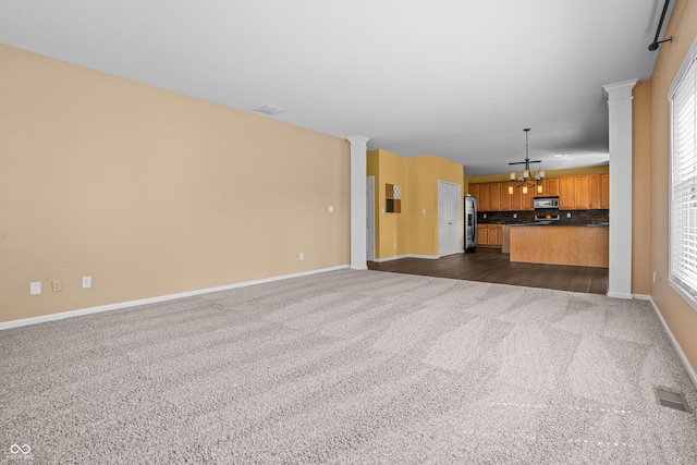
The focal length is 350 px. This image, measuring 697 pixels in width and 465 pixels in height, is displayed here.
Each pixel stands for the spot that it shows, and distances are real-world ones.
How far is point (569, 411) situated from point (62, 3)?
14.1 feet

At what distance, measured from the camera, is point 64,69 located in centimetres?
351

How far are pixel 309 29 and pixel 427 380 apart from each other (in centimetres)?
291

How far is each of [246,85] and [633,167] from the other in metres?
4.74

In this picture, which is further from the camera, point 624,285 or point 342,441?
point 624,285

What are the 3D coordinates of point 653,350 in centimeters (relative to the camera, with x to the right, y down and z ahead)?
(227, 87, 257)

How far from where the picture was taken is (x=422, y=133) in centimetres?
633

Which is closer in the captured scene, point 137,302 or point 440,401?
point 440,401

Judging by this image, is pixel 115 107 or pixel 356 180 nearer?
pixel 115 107

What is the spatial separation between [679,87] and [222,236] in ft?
16.2

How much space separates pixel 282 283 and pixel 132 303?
1.99m

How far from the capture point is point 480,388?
6.60 feet

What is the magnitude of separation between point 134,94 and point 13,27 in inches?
45.5

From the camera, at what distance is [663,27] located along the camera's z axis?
296cm

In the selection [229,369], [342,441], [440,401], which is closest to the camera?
[342,441]

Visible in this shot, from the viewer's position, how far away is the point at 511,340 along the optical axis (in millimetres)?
2799

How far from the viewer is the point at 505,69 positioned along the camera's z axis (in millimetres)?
3723

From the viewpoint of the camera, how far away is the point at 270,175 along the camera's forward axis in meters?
5.51

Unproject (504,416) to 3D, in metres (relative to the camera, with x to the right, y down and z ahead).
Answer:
(0.77, 0.91, 1.71)

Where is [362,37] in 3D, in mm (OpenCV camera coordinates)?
(122, -1750, 3109)

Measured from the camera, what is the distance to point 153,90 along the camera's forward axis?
4.17 m

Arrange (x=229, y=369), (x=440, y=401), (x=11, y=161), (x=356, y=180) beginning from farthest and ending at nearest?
1. (x=356, y=180)
2. (x=11, y=161)
3. (x=229, y=369)
4. (x=440, y=401)

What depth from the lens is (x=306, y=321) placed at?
3.35 meters
